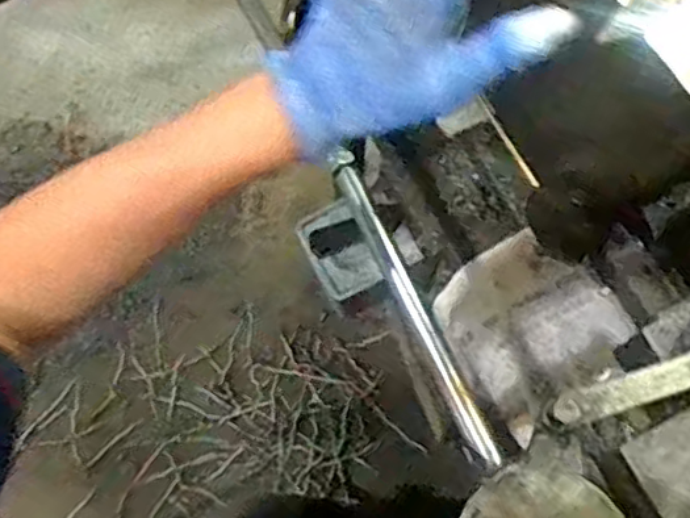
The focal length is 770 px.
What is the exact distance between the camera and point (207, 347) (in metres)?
1.37

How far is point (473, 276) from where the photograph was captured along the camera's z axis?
0.67 m

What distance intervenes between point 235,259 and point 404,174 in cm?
74.4

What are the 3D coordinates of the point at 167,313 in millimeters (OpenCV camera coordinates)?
(-321, 98, 1386)

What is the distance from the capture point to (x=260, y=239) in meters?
1.42

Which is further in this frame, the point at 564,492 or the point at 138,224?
the point at 564,492

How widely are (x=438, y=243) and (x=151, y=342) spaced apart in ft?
2.66

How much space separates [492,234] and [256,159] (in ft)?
1.14

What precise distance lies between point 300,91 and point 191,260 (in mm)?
1087

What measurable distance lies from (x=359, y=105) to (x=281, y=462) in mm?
1048

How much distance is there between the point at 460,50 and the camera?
1.107 ft

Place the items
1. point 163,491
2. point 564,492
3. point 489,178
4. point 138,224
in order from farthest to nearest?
point 163,491 → point 489,178 → point 564,492 → point 138,224

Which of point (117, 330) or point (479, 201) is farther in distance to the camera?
point (117, 330)

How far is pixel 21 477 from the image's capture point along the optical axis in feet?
4.17

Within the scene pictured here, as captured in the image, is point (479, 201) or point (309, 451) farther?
point (309, 451)

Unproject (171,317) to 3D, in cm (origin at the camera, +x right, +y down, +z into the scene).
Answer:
(-31.4, 10.5, 138.7)

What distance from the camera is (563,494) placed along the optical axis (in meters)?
0.44

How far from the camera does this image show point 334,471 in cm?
131.2

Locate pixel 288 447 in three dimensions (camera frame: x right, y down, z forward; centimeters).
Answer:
(-9.7, 31.6, 131.2)

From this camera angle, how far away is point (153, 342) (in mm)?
1372

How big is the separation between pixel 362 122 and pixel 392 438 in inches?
41.24

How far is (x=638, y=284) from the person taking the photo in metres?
0.52

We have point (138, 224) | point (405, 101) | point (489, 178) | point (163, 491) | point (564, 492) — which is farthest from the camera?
point (163, 491)
